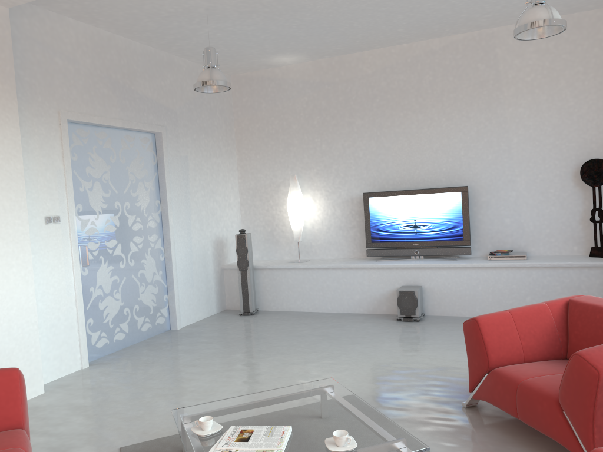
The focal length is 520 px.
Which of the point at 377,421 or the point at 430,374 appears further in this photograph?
the point at 430,374

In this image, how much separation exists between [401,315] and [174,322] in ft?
9.27

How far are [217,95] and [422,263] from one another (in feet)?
12.5

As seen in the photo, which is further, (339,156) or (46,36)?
(339,156)

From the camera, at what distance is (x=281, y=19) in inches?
223

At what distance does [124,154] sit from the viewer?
5.98 metres

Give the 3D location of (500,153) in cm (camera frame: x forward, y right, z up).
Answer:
(655, 249, 91)

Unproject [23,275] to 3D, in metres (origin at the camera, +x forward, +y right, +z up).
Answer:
(4.42, -2.35, -0.42)

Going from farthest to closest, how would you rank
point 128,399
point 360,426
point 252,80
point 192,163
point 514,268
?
point 252,80 > point 192,163 > point 514,268 > point 128,399 > point 360,426

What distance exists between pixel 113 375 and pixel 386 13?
15.3ft

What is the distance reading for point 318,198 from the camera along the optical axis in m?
7.58

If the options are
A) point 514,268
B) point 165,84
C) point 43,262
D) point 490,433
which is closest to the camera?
point 490,433

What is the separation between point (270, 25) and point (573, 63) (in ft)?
11.8

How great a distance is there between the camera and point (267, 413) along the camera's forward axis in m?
3.09

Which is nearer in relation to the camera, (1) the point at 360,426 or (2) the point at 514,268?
(1) the point at 360,426

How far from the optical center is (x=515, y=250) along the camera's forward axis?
6565mm

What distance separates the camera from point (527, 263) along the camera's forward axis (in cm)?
592

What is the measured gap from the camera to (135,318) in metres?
6.04

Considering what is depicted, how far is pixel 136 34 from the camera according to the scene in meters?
5.85

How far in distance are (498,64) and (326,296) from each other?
367cm

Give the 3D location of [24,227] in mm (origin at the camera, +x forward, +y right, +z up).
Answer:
(4444, -2358, -13)

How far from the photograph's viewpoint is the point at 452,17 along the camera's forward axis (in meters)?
5.97

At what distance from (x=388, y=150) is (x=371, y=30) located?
1.61 metres
